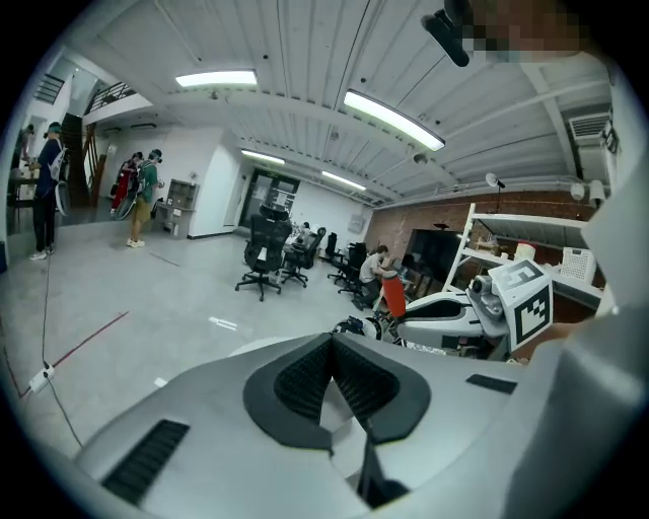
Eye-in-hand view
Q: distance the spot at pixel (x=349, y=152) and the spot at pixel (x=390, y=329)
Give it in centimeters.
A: Somewhere around 332.6 cm.
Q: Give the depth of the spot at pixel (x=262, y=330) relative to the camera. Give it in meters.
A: 1.363 m.
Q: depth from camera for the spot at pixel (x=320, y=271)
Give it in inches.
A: Maybe 160.9 in.
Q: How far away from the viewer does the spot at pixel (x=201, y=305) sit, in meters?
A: Roughly 1.303 m from the viewpoint.
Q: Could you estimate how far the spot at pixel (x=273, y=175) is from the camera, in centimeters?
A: That's 447.8 cm.
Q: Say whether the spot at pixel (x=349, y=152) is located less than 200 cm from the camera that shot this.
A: no
